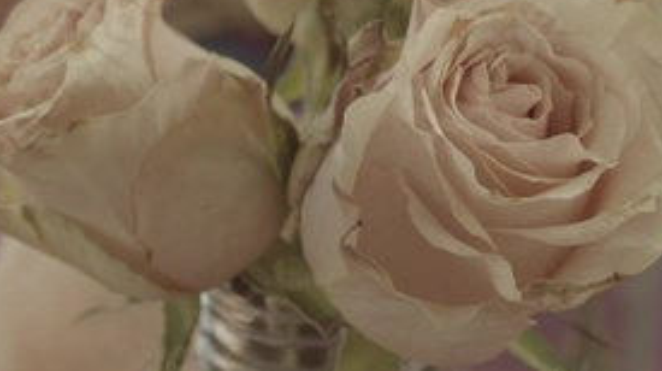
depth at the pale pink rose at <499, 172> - 18.6in
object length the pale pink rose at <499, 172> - 3.3in
